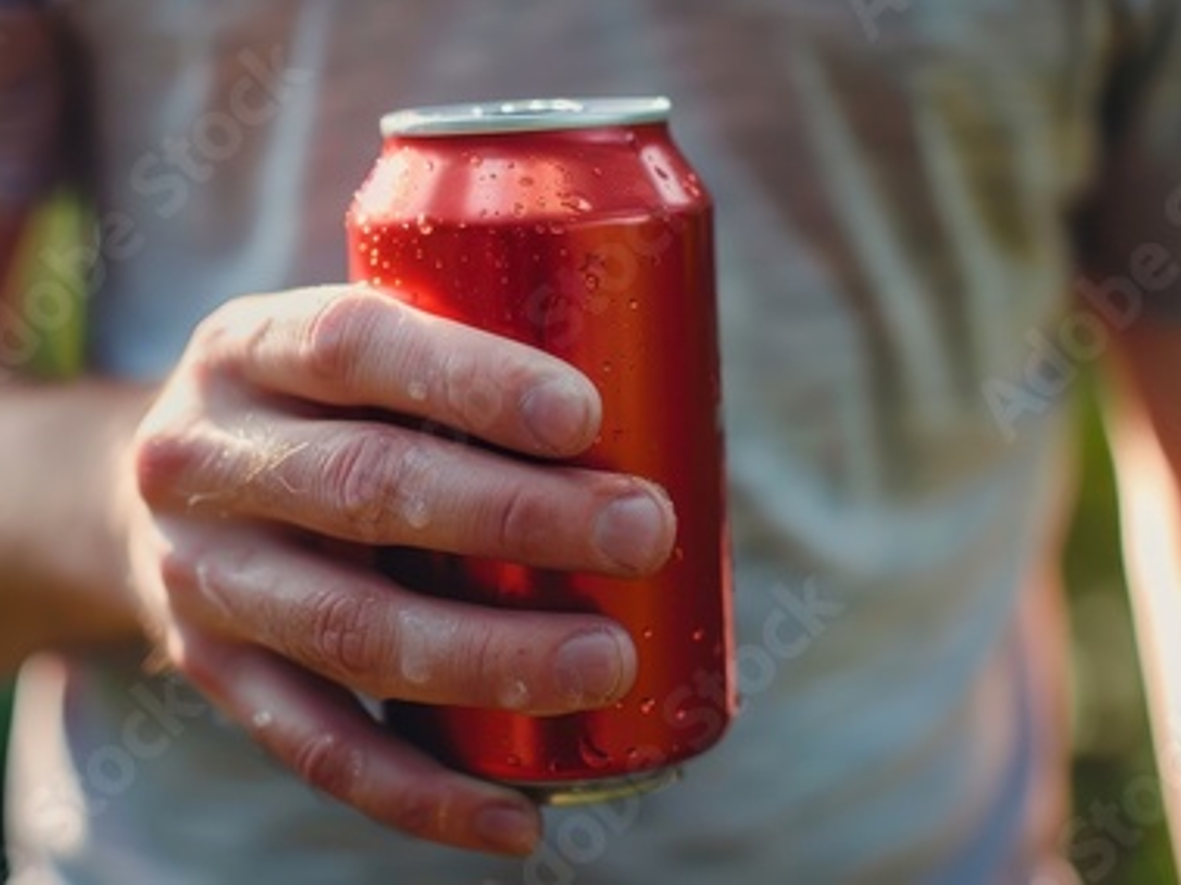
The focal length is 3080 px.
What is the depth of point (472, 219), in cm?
53.2
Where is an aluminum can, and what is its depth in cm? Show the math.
Position in the image: (652, 359)
Edge pixels: (534, 104), (634, 789)
Size in pixels = √((634 - 534)² + (789 - 104)²) = 692 px
Real size ≈ 12.2 cm
Depth = focal length × real size / size in pixels = 3080 × 12.2 / 692 = 54.3 cm
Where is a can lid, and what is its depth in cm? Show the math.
Position in the image: (525, 116)
Edge pixels: (381, 123), (671, 107)
Size in pixels = √((671 - 381)² + (123 - 107)²) = 290 px
Real size ≈ 5.2 cm
Depth = focal length × real size / size in pixels = 3080 × 5.2 / 290 = 55.2 cm
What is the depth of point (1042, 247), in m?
0.722
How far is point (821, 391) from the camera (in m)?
0.684
